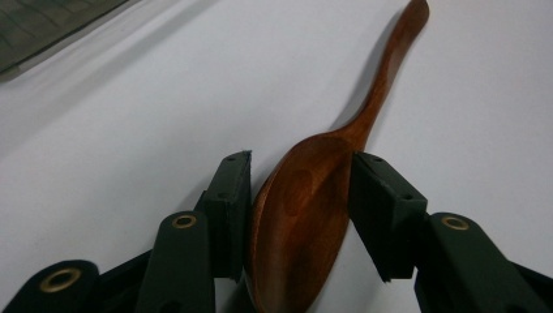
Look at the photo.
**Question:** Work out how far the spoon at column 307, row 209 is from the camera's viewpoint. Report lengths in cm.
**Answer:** about 9.3 centimetres

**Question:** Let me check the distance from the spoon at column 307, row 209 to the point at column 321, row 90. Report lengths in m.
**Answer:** about 0.069 metres

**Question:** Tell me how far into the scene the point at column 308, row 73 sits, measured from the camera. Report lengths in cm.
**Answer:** about 14.4 centimetres

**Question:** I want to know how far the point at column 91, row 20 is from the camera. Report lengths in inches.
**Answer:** about 5.5 inches

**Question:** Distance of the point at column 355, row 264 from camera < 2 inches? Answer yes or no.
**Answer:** no

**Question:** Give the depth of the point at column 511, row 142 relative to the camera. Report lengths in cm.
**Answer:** about 13.5 centimetres

